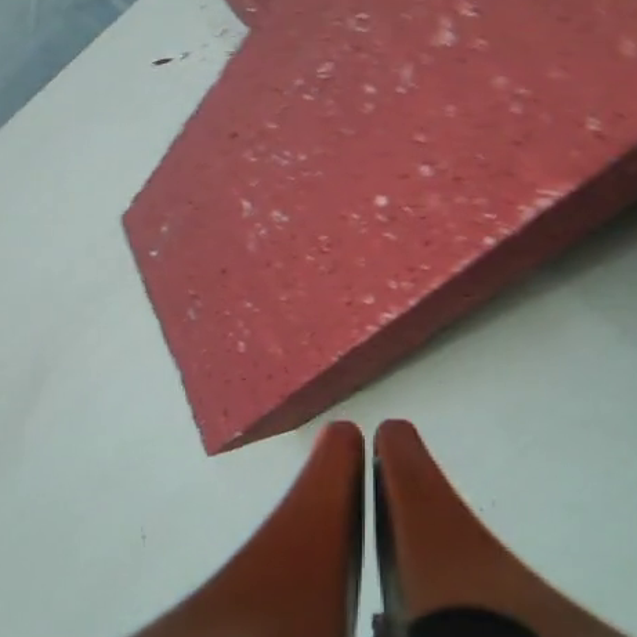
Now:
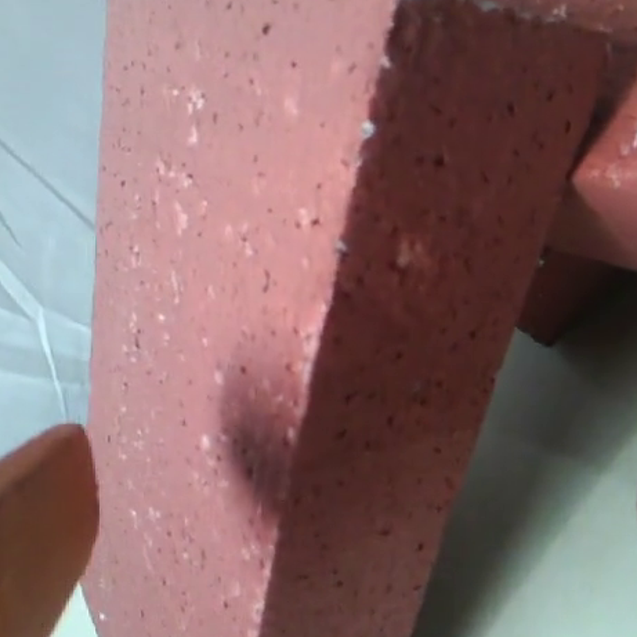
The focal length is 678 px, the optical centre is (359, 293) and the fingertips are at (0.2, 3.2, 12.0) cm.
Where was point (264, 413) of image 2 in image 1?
[466, 216]
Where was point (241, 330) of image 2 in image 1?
[472, 154]
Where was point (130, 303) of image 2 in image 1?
[328, 53]
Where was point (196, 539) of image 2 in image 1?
[331, 254]
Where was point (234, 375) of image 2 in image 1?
[444, 177]
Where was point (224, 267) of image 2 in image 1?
[478, 102]
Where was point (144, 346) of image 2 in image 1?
[335, 96]
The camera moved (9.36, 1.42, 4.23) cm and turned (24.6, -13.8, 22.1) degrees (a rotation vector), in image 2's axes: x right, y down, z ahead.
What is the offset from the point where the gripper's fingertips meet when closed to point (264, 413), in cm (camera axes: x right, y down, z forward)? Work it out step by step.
In image 1: (466, 216)
Lens distortion: small
Corrected for the turn = (466, 216) rotated by (-24.6, 13.8, -22.1) degrees = (666, 440)
Disparity in x = 666 - 264 = 402 px
Pixels from centre = 666 - 359 = 307 px
Depth = (focal length · move right - pixels from centre · move ahead) / disparity = (678 · 9.36 - 307 · 4.23) / 402 = (6346.08 - 1298.61) / 402 = 5047.47 / 402 = 12.6 cm
Right of the camera = (x - centre x) · depth / focal length = (264 - 359) · 12.6 / 678 = -1.8 cm
Down from the camera = (y - centre y) · depth / focal length = (413 - 293) · 12.6 / 678 = 2.2 cm
From the fingertips = (right, down, depth) - fingertips = (-1.8, 2.2, 12.6) - (0.2, 3.2, 12.0) = (-2.0, -1.0, 0.6) cm
Between the fingers? maybe
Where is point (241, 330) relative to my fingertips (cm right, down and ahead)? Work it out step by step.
In image 1: (472, 154)
Lens distortion: small
Corrected for the turn = (472, 154) rotated by (-24.6, 13.8, -22.1) degrees = (639, 376)
Disparity in x = 639 - 241 = 398 px
Pixels from centre = 639 - 359 = 280 px
Depth = (focal length · move right - pixels from centre · move ahead) / disparity = (678 · 9.36 - 280 · 4.23) / 398 = (6346.08 - 1184.4) / 398 = 5161.68 / 398 = 13.0 cm
Right of the camera = (x - centre x) · depth / focal length = (241 - 359) · 13.0 / 678 = -2.3 cm
Down from the camera = (y - centre y) · depth / focal length = (330 - 293) · 13.0 / 678 = 0.7 cm
From the fingertips = (right, down, depth) - fingertips = (-2.3, 0.7, 13.0) - (0.2, 3.2, 12.0) = (-2.5, -2.5, 1.0) cm
Between the fingers? no
